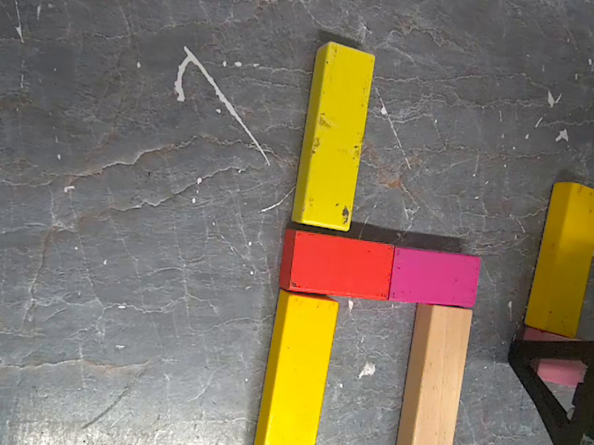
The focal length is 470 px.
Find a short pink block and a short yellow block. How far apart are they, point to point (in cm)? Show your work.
Short pink block: pixel (433, 276), depth ≈ 26.3 cm
Short yellow block: pixel (577, 204), depth ≈ 29.5 cm
Gap across the image ≈ 11.1 cm
Depth gap = 29.5 - 26.3 = 3.2 cm
Straight-line distance = sqrt(gap across the image^2 + depth gap^2) = sqrt(11.1^2 + 3.2^2) = 11.6 cm
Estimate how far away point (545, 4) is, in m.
0.299
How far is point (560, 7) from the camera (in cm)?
30.2
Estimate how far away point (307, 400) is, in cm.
24.5
